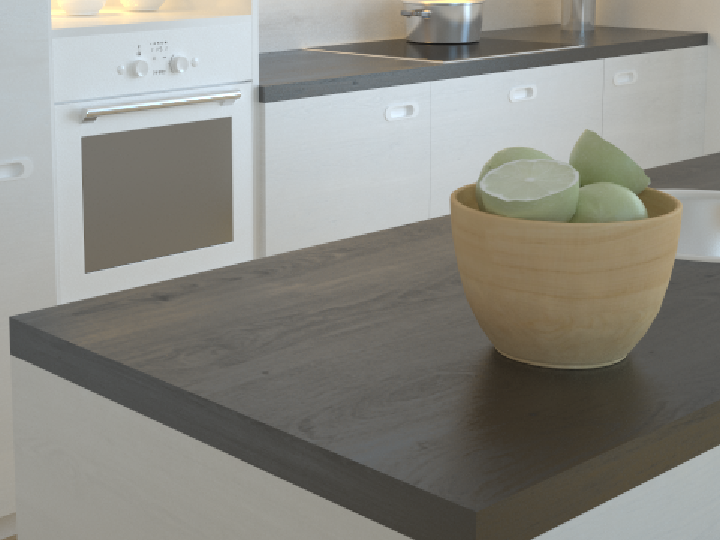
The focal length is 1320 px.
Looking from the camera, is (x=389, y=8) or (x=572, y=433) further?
(x=389, y=8)

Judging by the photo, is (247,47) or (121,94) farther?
(247,47)

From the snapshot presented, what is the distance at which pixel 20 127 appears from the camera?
2.66 meters

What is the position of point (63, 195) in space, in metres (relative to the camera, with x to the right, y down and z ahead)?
(-0.63, -0.16, 2.79)

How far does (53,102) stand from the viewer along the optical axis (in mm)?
2729

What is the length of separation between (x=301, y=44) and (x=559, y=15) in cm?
131

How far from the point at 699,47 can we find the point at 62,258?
8.33ft

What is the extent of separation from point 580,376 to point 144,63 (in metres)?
1.88

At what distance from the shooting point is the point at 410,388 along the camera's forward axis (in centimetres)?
116

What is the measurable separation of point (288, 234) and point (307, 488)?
88.4 inches

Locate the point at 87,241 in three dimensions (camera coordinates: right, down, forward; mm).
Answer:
(-594, -60, 2866)

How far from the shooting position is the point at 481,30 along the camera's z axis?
4173 mm

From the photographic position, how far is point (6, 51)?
260 centimetres

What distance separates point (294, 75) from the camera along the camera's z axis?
3337 mm

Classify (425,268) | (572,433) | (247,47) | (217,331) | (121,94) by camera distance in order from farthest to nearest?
(247,47) → (121,94) → (425,268) → (217,331) → (572,433)

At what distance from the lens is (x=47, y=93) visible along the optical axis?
2.69 meters

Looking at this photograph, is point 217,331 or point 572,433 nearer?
point 572,433

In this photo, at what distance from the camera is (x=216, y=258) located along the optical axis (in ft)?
10.3

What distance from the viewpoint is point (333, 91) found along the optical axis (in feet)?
10.8

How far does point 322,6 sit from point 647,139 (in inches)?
45.5

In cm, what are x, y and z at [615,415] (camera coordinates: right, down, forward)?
(20, 11, 111)

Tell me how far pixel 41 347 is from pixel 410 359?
364 mm

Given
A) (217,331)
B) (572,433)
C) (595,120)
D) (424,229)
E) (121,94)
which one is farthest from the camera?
(595,120)
